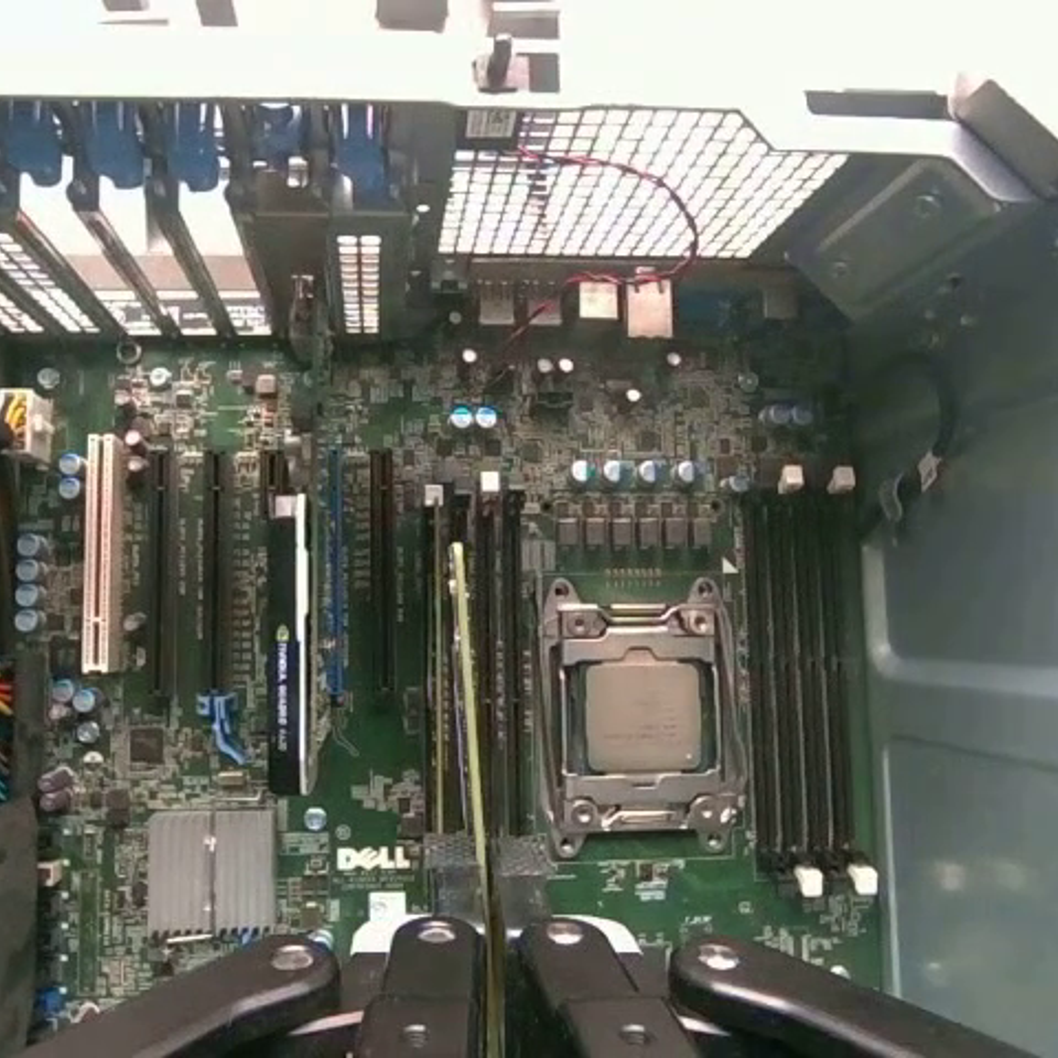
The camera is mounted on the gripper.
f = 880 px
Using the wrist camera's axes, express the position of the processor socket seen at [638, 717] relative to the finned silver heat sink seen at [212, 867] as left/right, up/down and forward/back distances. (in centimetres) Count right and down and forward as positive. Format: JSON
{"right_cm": 15.4, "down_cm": -5.0, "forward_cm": 1.5}
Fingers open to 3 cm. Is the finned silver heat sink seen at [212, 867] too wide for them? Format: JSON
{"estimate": true}
